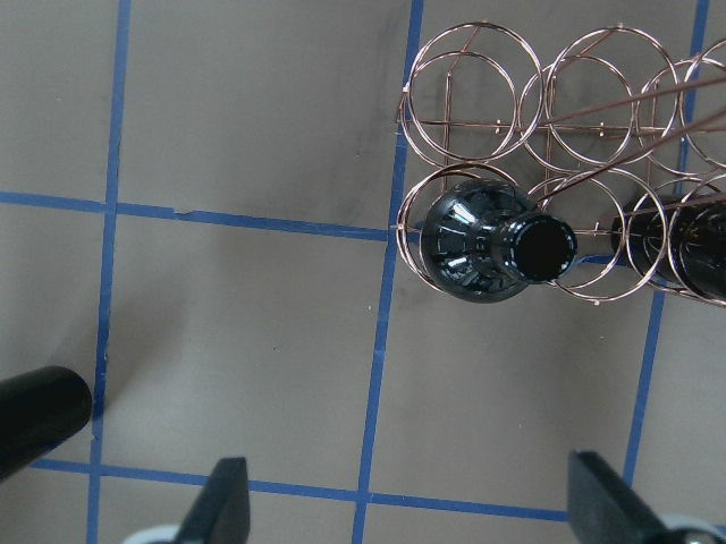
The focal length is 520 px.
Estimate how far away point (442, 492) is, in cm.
47.8
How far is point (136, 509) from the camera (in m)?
0.480
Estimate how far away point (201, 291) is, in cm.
45.9
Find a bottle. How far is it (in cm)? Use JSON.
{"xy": [490, 244], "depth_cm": 24.3}
